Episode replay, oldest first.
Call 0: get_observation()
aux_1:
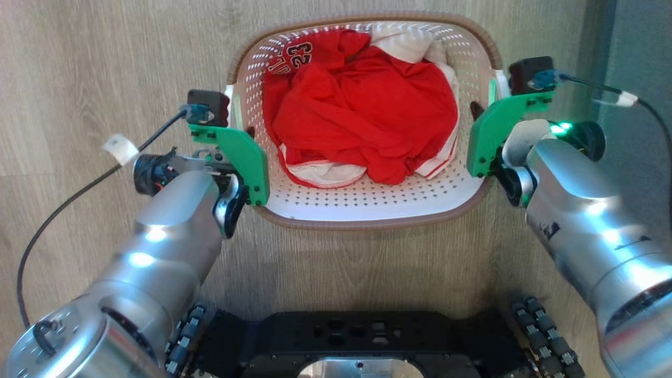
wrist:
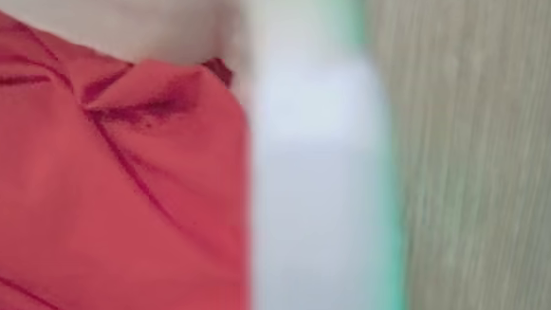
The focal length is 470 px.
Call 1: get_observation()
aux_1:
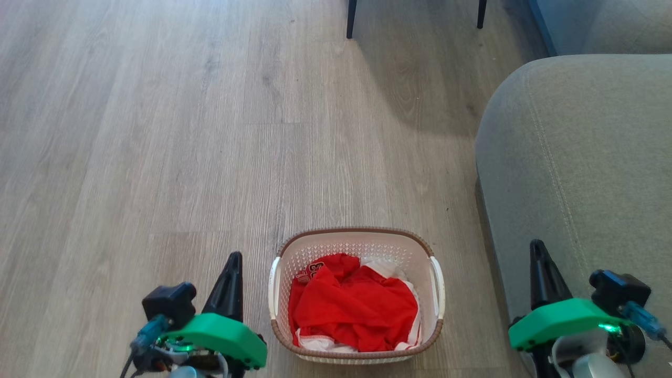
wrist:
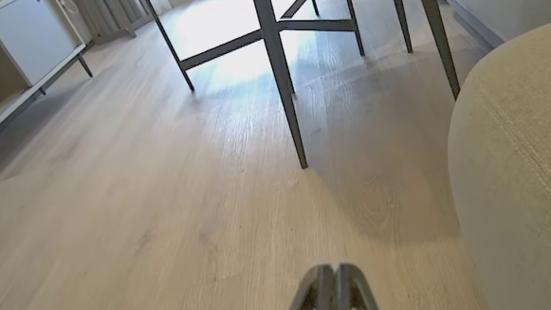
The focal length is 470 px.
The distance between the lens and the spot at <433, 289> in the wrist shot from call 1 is 66.5 cm.
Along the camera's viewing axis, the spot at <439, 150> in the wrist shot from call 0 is 18.9 cm out.
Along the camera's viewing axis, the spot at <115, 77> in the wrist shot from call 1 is 270.3 cm out.
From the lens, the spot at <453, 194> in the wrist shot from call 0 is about 19.0 cm away.
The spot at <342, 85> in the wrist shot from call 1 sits 143.2 cm from the camera.
